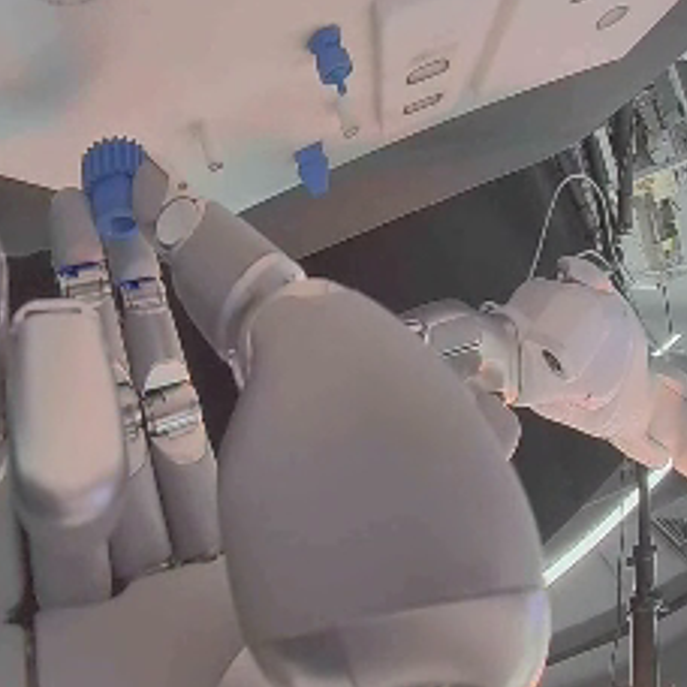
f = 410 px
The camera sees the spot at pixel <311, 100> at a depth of 8 in.
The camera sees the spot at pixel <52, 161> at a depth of 6 in.
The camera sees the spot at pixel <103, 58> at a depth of 4 in.
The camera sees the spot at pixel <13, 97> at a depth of 4 in.
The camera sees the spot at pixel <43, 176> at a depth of 6 in.
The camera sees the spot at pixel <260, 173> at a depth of 11 in.
